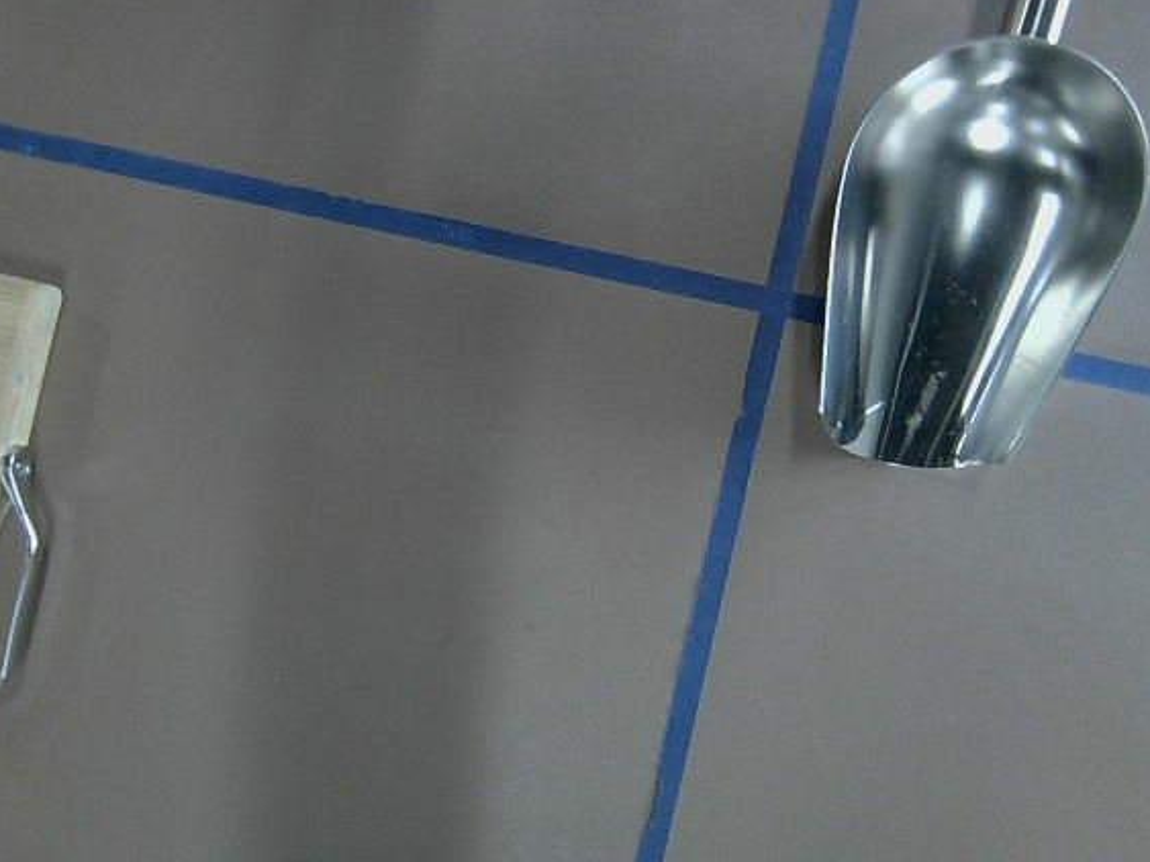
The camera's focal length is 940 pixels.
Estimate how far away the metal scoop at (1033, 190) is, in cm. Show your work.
Physical size: about 9.5 cm
Edges: (862, 122), (1131, 229)
Size in the image = sqrt((1131 - 862)^2 + (229 - 122)^2) = 289 px
Distance = focal length * physical size / size in the image = 940 * 9.5 / 289 = 30.9 cm
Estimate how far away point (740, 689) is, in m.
0.351
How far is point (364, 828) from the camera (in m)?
0.356
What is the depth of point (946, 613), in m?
0.348
